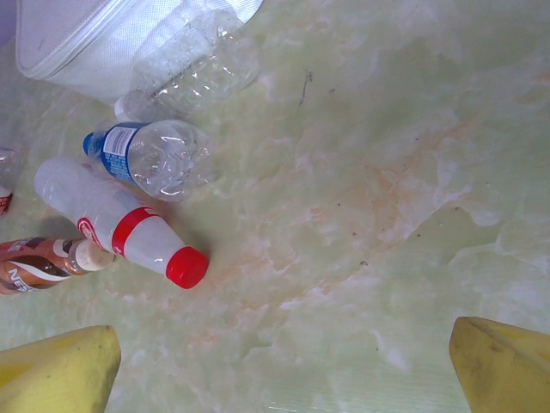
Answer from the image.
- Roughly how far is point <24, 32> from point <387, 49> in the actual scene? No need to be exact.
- It comes to 322 mm.
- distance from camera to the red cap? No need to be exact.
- Approximately 256 mm.
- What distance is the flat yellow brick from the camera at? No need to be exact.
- I can't spot any flat yellow brick.
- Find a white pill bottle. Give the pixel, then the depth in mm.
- The camera can't see the white pill bottle from here.
